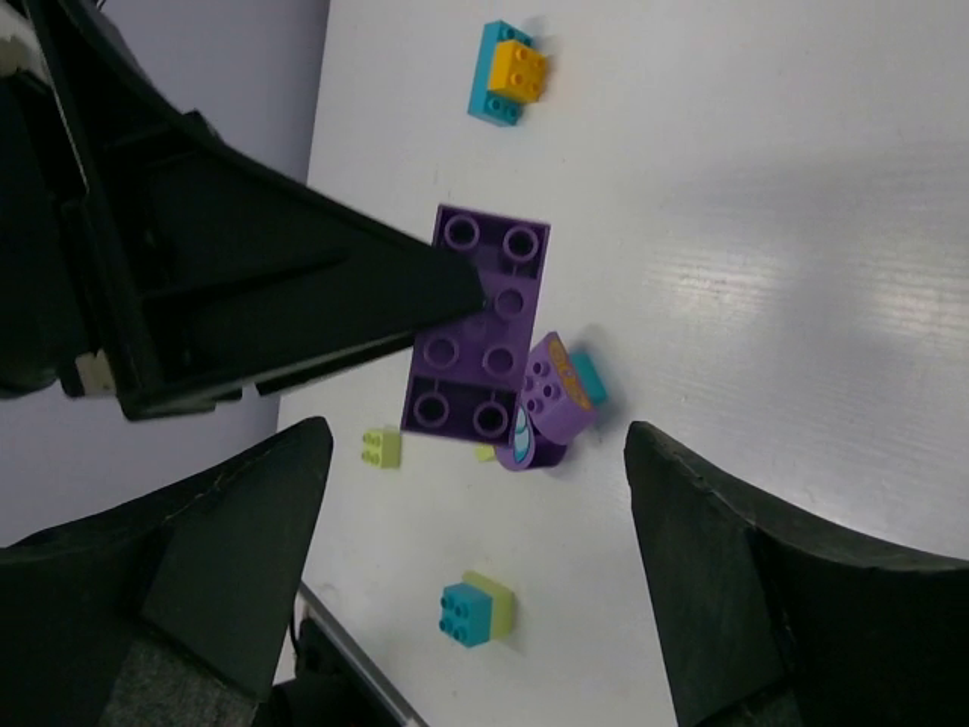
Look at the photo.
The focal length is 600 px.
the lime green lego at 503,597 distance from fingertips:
301 mm
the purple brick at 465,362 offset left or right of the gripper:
3 mm to the left
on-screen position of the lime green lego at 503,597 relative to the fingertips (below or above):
below
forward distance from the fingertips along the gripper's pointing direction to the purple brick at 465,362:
20 mm
